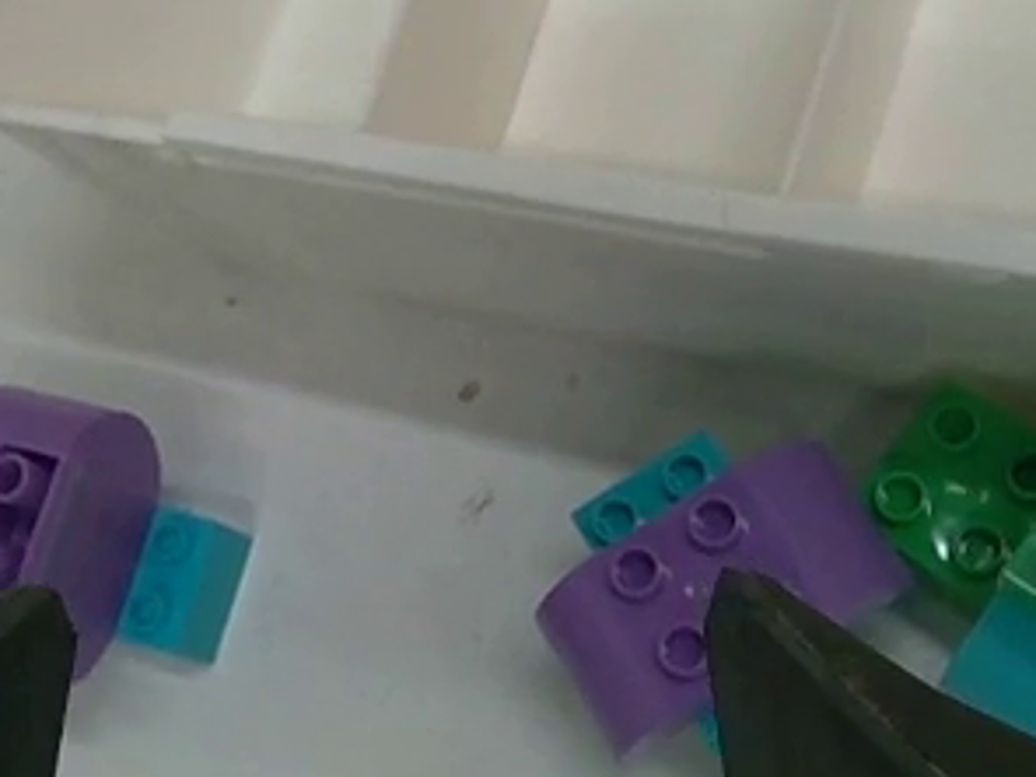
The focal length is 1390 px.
On a mirror-reversed display of this view, which side of the purple studded plastic brick at pixel (782, 516) would the small teal brick at pixel (197, 558) show up on, left or right?
right

To give the small teal brick at pixel (197, 558) more sideways clearance from the purple studded plastic brick at pixel (782, 516), which way should the small teal brick at pixel (197, 558) be slid in the image, left or right?
left

